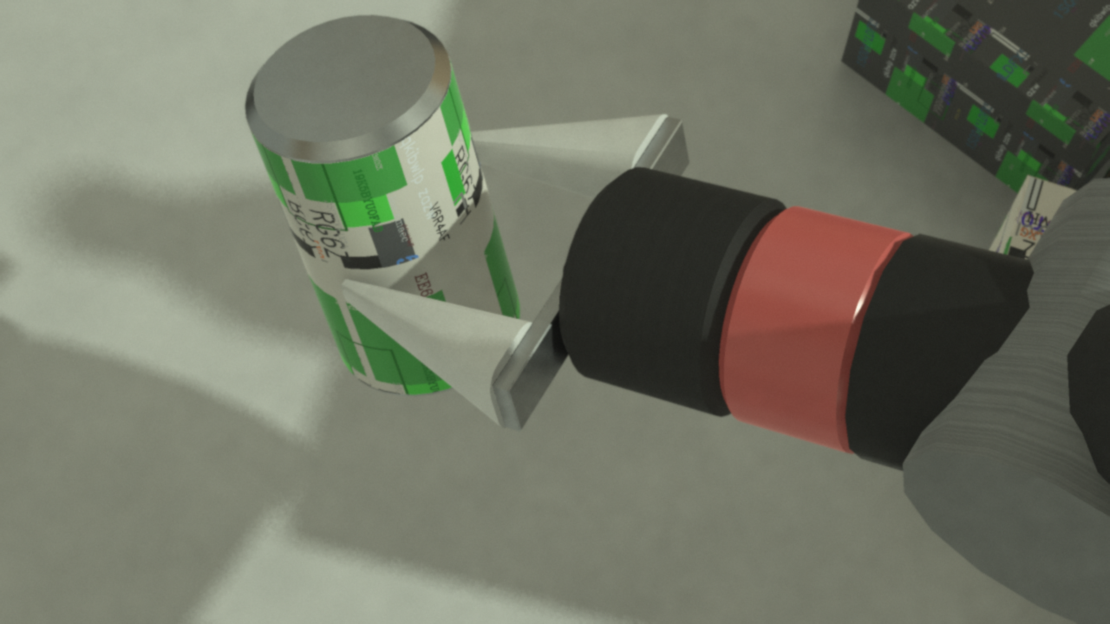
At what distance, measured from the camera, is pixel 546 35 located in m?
0.963

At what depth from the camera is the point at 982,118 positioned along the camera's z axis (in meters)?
0.906

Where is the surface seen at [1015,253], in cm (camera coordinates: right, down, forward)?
(17.1, -2.2, 74.0)

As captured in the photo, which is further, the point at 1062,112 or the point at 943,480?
the point at 1062,112

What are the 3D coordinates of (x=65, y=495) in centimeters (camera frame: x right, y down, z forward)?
(-21.4, 8.0, 87.3)

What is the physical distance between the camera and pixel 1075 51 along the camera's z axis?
87.6cm

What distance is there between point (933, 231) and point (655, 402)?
0.510 ft

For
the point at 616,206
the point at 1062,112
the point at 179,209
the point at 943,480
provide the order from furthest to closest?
1. the point at 179,209
2. the point at 1062,112
3. the point at 616,206
4. the point at 943,480

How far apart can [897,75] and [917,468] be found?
416 mm

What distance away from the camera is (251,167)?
3.067 ft

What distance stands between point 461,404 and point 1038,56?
0.296 meters

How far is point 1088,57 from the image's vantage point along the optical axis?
0.875m

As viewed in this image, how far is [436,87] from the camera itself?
0.612 m

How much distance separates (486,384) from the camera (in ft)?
1.951

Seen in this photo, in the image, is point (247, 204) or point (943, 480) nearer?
point (943, 480)

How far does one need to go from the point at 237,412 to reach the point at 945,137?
0.353 meters

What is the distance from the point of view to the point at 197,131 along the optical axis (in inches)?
37.07

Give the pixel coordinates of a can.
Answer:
[379,182]
